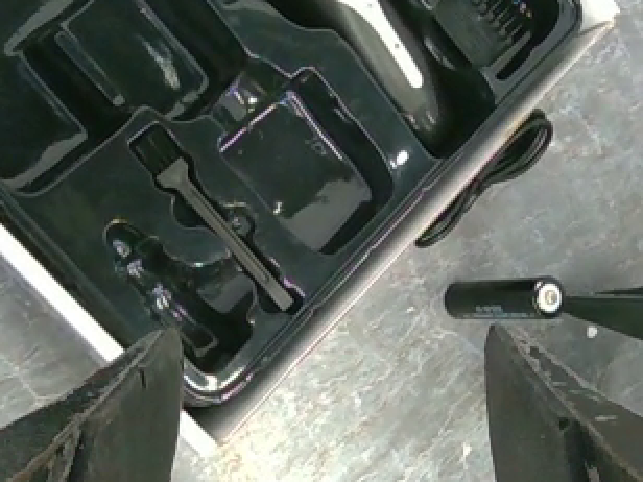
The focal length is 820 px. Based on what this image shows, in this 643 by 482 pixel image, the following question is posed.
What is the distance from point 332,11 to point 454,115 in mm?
71

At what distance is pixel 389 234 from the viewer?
32.1cm

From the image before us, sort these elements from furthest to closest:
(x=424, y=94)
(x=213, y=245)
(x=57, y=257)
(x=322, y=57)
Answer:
(x=424, y=94)
(x=322, y=57)
(x=213, y=245)
(x=57, y=257)

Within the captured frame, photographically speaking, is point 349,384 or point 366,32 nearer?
point 366,32

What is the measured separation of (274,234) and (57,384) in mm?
103

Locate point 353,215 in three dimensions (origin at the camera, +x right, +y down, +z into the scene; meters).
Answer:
(0.013, -0.010, 0.332)

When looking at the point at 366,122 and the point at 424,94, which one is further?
the point at 424,94

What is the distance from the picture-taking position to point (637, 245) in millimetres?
450

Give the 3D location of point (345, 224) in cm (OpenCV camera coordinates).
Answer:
(1.0, -0.7, 33.0)

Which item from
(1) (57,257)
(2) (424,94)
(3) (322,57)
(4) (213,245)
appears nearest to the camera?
(1) (57,257)

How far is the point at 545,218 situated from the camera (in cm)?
42.5

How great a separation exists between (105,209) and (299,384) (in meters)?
0.127

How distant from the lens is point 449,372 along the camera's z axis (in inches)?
15.43

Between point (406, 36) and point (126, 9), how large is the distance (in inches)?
4.51

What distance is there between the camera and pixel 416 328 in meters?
0.387

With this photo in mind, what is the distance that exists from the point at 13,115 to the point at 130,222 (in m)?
0.070

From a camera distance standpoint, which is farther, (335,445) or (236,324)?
(335,445)

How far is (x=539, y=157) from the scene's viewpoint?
0.419 metres

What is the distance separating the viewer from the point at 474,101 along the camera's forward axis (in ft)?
1.174

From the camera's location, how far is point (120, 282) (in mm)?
278

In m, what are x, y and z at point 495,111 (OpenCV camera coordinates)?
(0.074, -0.055, 0.348)

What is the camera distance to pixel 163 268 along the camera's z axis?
11.30 inches

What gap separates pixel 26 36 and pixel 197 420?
15.9cm
